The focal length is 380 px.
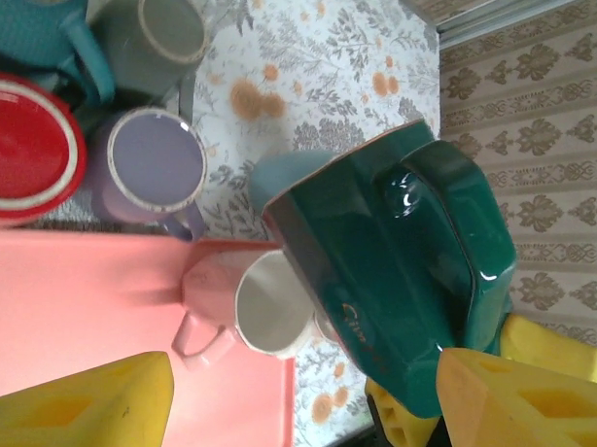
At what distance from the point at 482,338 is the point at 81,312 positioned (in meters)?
0.295

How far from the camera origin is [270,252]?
0.975 feet

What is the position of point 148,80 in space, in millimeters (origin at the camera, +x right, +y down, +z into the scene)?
(-109, -104, 274)

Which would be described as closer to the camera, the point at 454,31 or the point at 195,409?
the point at 195,409

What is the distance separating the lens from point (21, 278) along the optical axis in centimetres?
27.4

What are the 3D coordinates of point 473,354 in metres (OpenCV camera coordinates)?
(0.039, 0.029, 0.084)

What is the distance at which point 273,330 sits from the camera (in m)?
0.320

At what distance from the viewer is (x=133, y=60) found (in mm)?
261

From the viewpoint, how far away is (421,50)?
28.30 inches

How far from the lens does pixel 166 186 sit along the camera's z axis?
0.886ft

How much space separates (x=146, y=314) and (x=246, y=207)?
6.03 inches

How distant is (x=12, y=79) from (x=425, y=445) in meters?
0.303

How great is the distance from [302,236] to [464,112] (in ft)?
2.543

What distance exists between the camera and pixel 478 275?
10.7cm

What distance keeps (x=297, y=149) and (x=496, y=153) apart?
0.473 m

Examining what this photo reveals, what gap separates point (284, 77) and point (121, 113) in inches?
10.26

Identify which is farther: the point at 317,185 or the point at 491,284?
the point at 317,185

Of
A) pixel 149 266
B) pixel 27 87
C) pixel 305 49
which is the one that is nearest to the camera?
pixel 27 87

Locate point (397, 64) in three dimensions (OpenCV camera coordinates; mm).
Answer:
(170, -275, 655)

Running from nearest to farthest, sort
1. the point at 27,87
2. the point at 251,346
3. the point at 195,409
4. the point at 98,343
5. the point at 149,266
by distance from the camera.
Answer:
1. the point at 27,87
2. the point at 251,346
3. the point at 98,343
4. the point at 149,266
5. the point at 195,409

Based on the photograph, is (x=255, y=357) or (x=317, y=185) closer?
(x=317, y=185)

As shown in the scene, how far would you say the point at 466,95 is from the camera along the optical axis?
796mm

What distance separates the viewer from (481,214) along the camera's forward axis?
0.104m
